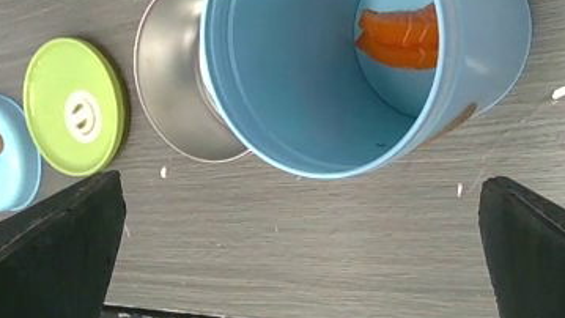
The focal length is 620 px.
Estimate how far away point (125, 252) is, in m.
0.52
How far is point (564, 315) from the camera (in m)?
0.10
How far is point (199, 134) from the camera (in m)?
0.41
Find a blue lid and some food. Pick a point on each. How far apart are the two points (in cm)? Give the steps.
Blue lid: at (3, 184), depth ≈ 55.3 cm
Food: at (398, 38), depth ≈ 34.9 cm
Gap in the image plane ≈ 34.2 cm
Depth gap = 55.3 - 34.9 = 20.4 cm
Distance = sqrt(gap in the image plane^2 + depth gap^2) = sqrt(34.2^2 + 20.4^2) = 39.8 cm
